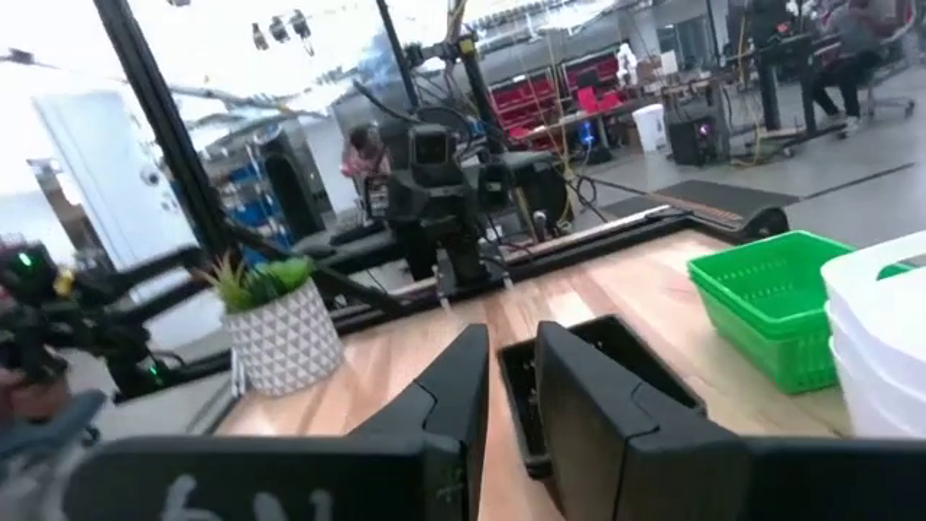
[INFO] TCP approach offset of the black basket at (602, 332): 27.8 centimetres.
[INFO] the black basket lateral displacement from the jaws: Right by 11.2 centimetres.
